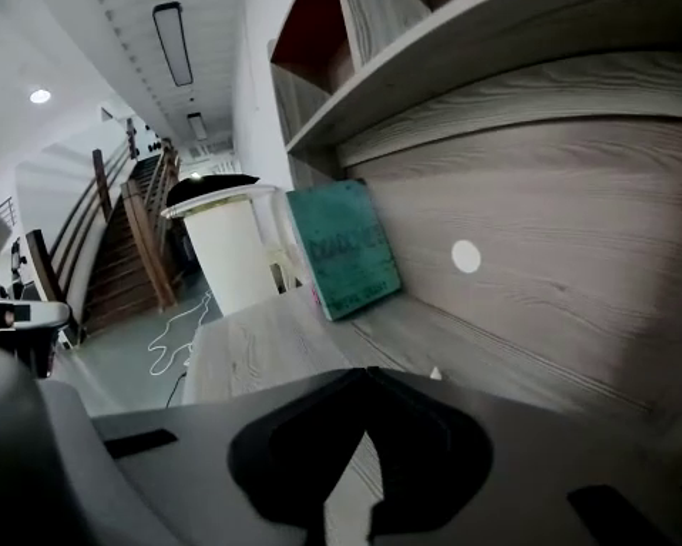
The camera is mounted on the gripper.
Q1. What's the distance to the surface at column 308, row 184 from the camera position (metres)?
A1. 0.456 m.

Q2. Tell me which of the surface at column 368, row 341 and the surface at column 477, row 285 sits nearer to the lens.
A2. The surface at column 477, row 285.

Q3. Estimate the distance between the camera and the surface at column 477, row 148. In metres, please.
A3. 0.198 m.

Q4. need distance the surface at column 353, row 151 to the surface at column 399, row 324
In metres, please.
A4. 0.352 m.

